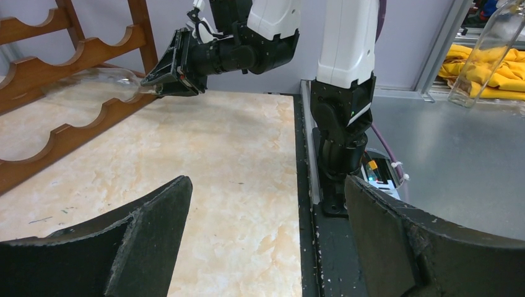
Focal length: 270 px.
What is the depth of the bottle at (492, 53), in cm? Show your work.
Real span ≈ 6.2 cm
Edge pixels: (476, 44), (502, 60)
Span in the image = √((502 − 476)² + (60 − 44)²) = 31 px
Distance = focal length × real span / span in the image = 270 × 6.2 / 31 = 54.0 cm
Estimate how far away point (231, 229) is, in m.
0.344
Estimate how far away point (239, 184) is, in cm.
40.3
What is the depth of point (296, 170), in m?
0.434
